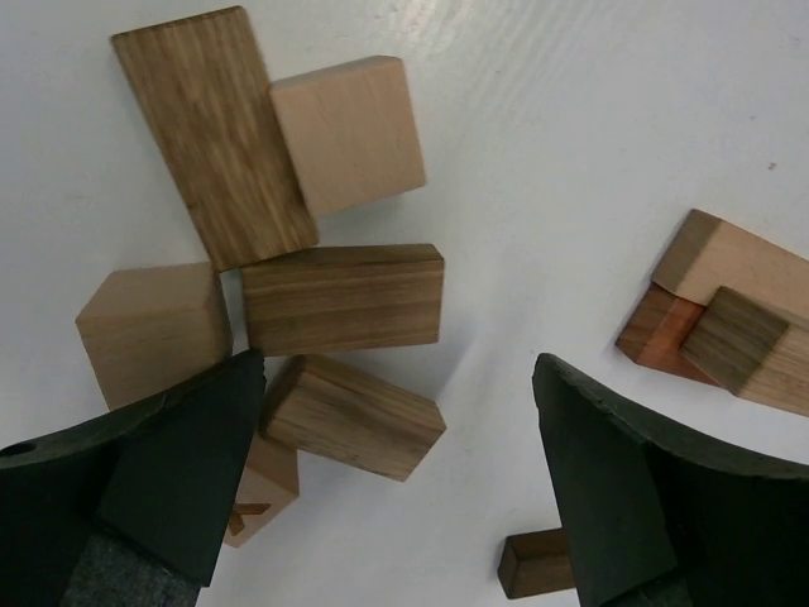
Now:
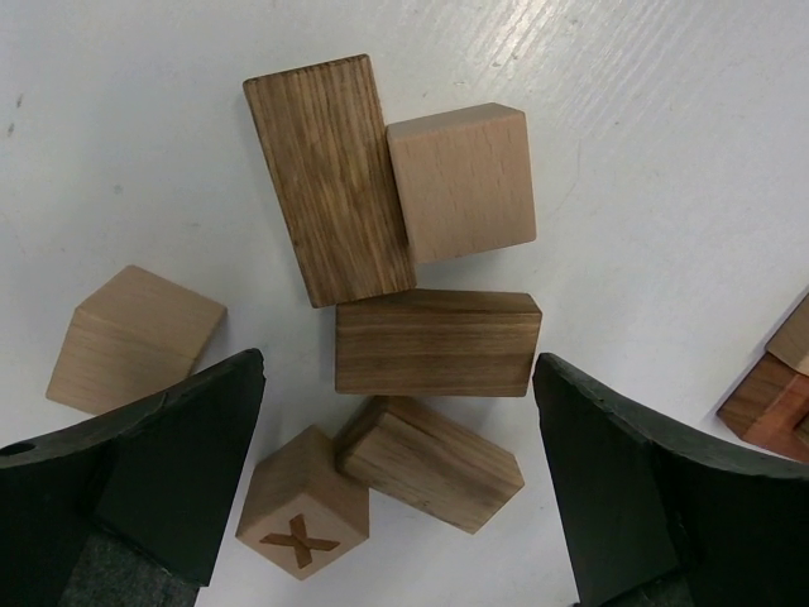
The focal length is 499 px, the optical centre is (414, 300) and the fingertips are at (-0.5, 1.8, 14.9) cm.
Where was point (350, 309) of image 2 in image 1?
[255, 270]
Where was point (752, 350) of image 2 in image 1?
[640, 282]
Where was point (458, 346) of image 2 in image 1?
[367, 299]
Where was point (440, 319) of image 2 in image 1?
[346, 274]
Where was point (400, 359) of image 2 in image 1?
[311, 317]
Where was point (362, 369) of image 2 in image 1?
[274, 331]
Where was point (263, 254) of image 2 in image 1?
[159, 222]
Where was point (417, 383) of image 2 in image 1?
[331, 340]
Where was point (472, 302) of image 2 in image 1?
[376, 255]
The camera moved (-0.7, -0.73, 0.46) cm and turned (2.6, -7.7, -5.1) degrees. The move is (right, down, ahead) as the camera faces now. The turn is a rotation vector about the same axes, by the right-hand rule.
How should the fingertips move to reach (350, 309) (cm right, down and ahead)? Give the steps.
In image 1: (255, 270)
Lens distortion: small
With the camera's turn undone = (255, 270) rotated by (-2.6, 7.7, 5.1) degrees = (329, 283)
Shift in y = 283 - 309 = -26 px
Pixels from centre = 283 - 300 = -17 px
Depth = (focal length × move down - pixels from centre × move ahead) / shift = (499 × (-0.73) - (-17) × 0.46) / (-26) = (-364.27 - (-7.82)) / (-26) = -356.45 / (-26) = 13.7 cm
Right of the camera = (x - centre x) × depth / focal length = (350 - 414) × 13.7 / 499 = -1.8 cm
Down from the camera = (y - centre y) × depth / focal length = (309 - 300) × 13.7 / 499 = 0.2 cm
From the fingertips = (right, down, depth) - fingertips = (-1.8, 0.2, 13.7) - (-0.5, 1.8, 14.9) = (-1.3, -1.6, -1.2) cm
Would the fingertips close on that exact spot? no
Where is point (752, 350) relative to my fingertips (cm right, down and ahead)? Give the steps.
In image 1: (640, 282)
Lens distortion: small, but the parallax is too slight for a reliable depth
Estimated depth ≈ 17.2 cm
Right of the camera ≈ 11.8 cm
Down from the camera ≈ 1.8 cm
From the fingertips = (right, down, depth) - fingertips = (11.8, 1.8, 17.2) - (-0.5, 1.8, 14.9) = (12.3, 0.0, 2.3) cm
Would the fingertips close on that exact spot? no
